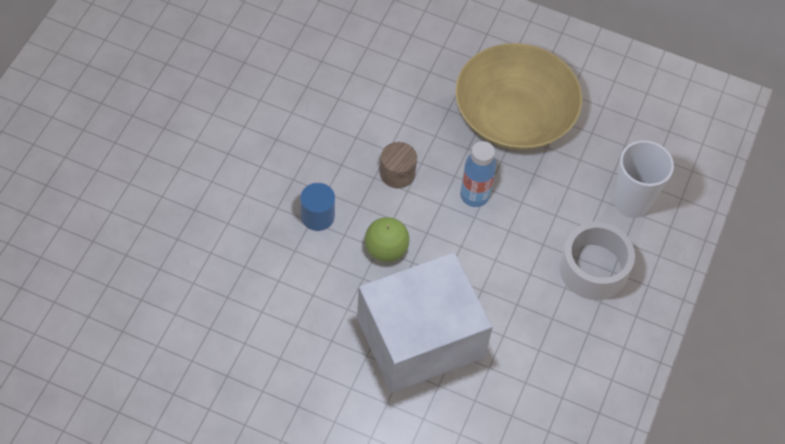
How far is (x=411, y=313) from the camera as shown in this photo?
1.743 metres

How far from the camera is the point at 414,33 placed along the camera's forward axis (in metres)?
2.079

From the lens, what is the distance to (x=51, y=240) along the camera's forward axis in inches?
73.88

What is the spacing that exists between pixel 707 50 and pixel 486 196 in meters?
1.508

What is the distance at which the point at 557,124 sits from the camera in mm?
1988

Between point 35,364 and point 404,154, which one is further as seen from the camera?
point 404,154

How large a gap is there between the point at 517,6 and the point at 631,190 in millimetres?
400

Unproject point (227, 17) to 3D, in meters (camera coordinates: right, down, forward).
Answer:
(-0.246, -0.306, 2.078)

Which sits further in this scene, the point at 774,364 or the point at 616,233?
the point at 774,364

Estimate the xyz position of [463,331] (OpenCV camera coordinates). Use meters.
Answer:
(0.088, 0.136, 1.734)

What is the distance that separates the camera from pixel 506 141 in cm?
198.1

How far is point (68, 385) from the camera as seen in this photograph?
69.81 inches

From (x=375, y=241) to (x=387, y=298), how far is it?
0.116 metres

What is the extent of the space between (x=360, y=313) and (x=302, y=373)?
108 mm

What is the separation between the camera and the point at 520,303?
1.861 meters

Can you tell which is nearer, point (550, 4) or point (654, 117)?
point (654, 117)

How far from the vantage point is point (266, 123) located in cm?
198.7
